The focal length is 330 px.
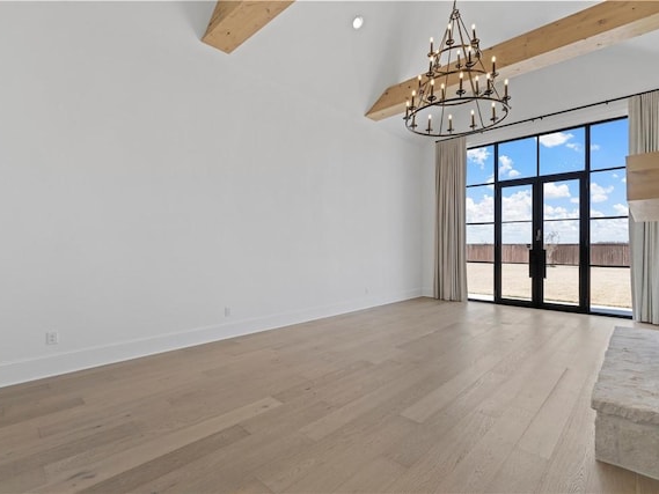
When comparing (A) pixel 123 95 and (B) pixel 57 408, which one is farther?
(A) pixel 123 95

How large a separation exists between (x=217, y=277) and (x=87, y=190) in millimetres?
1549

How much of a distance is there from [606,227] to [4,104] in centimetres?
744

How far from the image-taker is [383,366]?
10.1 feet

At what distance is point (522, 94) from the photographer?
5792 mm

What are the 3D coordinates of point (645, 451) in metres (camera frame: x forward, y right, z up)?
(1.62, 1.57, -1.01)

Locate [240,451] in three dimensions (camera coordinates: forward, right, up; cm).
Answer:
(183, -48, -112)

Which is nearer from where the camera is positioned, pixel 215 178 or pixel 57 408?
pixel 57 408

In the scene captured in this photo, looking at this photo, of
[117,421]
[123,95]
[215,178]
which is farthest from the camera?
[215,178]

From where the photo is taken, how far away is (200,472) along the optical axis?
1.67m

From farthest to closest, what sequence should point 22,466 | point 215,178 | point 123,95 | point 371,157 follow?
1. point 371,157
2. point 215,178
3. point 123,95
4. point 22,466

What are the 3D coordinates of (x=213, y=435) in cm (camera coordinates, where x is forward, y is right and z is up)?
(199, -68, -111)

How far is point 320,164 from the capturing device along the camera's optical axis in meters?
5.30

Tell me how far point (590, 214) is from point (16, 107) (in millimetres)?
7261

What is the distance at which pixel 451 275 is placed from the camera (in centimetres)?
673

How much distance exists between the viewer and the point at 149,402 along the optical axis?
244 centimetres

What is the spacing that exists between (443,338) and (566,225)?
11.2ft

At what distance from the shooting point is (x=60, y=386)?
107 inches

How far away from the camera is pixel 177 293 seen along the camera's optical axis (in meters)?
3.71

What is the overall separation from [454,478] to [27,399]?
2.98m

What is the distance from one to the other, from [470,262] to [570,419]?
4949mm

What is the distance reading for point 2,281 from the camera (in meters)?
2.76
